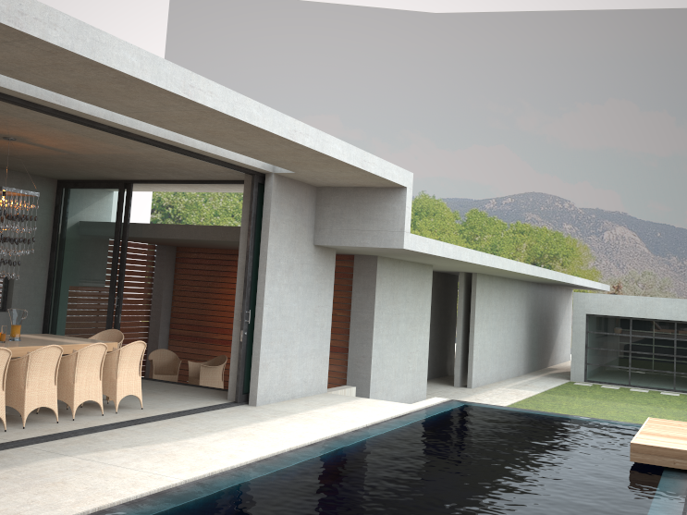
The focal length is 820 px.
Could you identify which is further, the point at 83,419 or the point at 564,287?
the point at 564,287

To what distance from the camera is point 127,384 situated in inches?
395

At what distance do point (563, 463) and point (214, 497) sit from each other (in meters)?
4.27

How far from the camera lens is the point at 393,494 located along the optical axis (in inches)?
283

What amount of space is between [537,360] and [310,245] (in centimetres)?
1857

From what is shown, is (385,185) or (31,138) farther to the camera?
(385,185)

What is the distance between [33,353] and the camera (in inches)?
336

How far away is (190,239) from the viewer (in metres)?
13.8

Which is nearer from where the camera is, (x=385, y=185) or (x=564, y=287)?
(x=385, y=185)

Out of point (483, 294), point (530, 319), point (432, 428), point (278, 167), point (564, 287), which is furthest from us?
point (564, 287)

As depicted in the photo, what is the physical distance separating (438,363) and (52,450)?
17.1 m

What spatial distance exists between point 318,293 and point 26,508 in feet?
24.8

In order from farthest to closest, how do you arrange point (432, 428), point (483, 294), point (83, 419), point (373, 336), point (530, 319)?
point (530, 319)
point (483, 294)
point (373, 336)
point (432, 428)
point (83, 419)

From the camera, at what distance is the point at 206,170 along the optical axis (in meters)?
11.8

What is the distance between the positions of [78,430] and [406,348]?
9.29 m

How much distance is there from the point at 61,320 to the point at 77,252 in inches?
47.0

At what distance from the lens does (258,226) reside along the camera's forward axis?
11685 mm

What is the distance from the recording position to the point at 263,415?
10711mm

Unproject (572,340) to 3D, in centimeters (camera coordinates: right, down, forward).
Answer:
(720, 259, 2649)

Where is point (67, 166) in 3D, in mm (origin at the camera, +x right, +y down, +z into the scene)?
(-4263, -1392, 12318)

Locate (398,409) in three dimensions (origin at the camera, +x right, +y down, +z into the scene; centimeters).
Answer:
(79, 221, 1227)

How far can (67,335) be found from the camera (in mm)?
13918

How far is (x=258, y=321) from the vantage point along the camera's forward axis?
1151 centimetres
